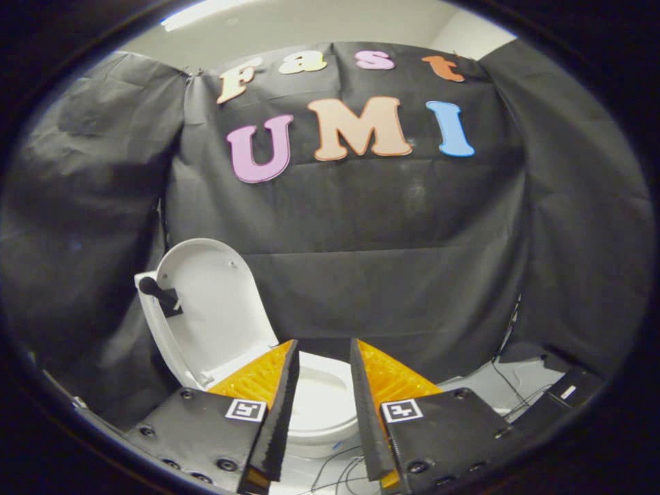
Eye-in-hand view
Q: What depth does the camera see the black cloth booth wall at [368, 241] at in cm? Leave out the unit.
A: 75.2
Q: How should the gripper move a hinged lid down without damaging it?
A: Hold it lightly near its free edge and lower it slowly along the arc of its hinge.
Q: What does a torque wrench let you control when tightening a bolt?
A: It lets you control how much turning force is applied to the bolt.
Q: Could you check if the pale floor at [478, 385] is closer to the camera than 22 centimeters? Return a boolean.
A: False
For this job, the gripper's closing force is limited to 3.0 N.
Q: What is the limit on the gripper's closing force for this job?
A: The closing force is limited to 3.0 N.
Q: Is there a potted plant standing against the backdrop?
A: No, there isn't one.
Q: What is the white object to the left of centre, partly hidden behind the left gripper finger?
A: It is a white toilet with its lid raised.
